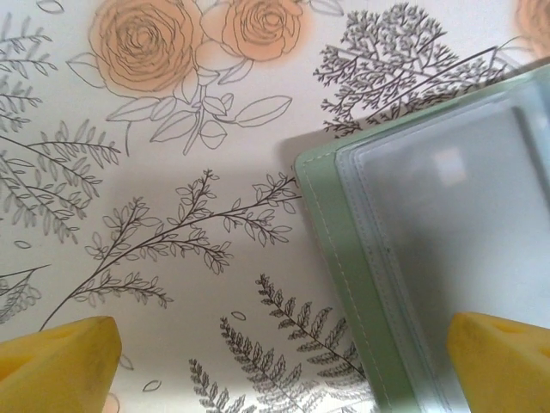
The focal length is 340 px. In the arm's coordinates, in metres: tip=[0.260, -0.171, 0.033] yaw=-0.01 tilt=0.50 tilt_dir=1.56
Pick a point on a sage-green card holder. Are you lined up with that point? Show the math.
Sage-green card holder: pixel (428, 206)
Going straight down, the gripper lands at: (283, 311)
Gap right in the image ~ 0.047 m
Gap up in the image ~ 0.034 m
Image right, in the arm's axes = (cos(yaw), sin(yaw)) = (cos(-0.01), sin(-0.01)) = (1.000, -0.010)
Image up, in the arm's axes = (-sin(yaw), cos(yaw)) = (0.010, 1.000)
Move = gap right * image right + gap up * image up = 0.047 * (1.000, -0.010) + 0.034 * (0.010, 1.000) = (0.047, 0.034) m
New position = tip + move = (0.260, -0.171) + (0.047, 0.034) = (0.307, -0.137) m
Distance to move = sqrt(0.047**2 + 0.034**2) = 0.058 m
Lined up (within 0.02 m)? 0.058 >= 0.02, so no
